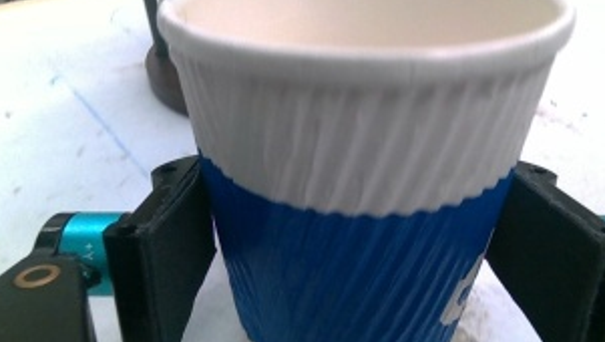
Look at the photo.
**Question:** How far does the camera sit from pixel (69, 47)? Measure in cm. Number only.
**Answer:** 27.0

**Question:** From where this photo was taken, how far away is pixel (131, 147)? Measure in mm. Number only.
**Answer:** 199

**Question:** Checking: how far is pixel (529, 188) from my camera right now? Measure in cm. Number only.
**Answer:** 8.3

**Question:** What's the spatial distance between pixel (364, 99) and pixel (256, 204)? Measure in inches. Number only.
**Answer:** 1.0

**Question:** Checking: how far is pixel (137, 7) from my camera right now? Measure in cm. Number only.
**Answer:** 31.7

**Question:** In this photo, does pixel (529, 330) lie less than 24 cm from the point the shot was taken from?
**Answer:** yes

